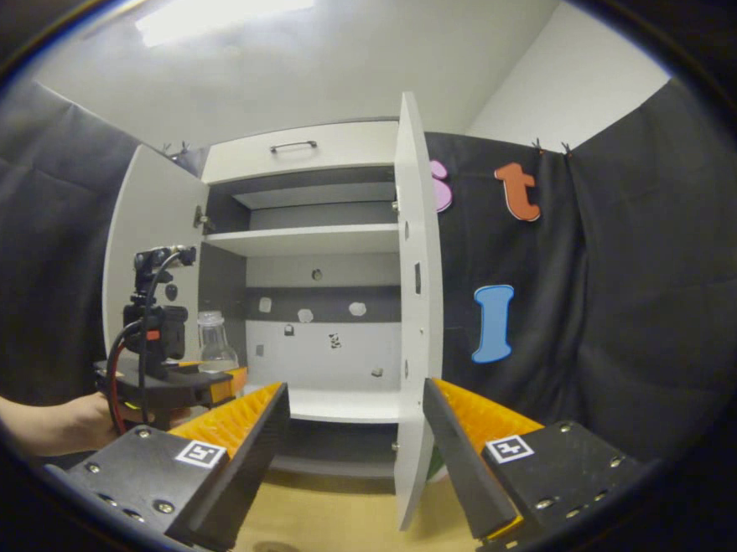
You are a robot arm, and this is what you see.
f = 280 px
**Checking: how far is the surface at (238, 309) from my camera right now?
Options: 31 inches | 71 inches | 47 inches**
31 inches

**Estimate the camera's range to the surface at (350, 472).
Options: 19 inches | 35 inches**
19 inches

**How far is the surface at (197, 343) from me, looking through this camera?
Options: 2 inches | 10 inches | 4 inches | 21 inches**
21 inches

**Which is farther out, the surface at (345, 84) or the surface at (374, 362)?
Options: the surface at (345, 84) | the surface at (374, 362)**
the surface at (345, 84)

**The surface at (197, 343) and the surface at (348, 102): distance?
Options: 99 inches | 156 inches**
99 inches

